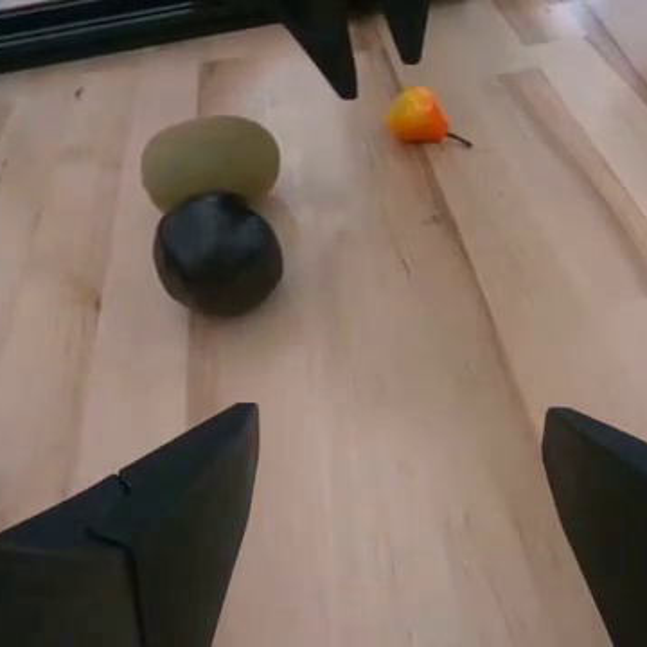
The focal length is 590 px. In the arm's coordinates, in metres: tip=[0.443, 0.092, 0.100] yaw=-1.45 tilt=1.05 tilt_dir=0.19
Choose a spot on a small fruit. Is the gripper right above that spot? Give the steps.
Small fruit: pixel (214, 241)
Where the gripper would land: (429, 594)
Gap right in the picture ≈ -0.080 m
Gap up in the picture ≈ 0.132 m
Picture right, in the arm's axes = (cos(yaw), sin(yaw)) = (cos(-1.45), sin(-1.45)) = (0.121, -0.993)
Picture up, in the arm's axes = (-sin(yaw), cos(yaw)) = (0.993, 0.121)
Move = gap right * picture right + gap up * picture up = -0.080 * (0.121, -0.993) + 0.132 * (0.993, 0.121) = (0.121, 0.095) m
New position = tip + move = (0.443, 0.092) + (0.121, 0.095) = (0.564, 0.187) m
Length of the move = sqrt(0.121^2 + 0.095^2) = 0.154 m
Lined up (within 0.02 m)? 0.154 >= 0.02, so no
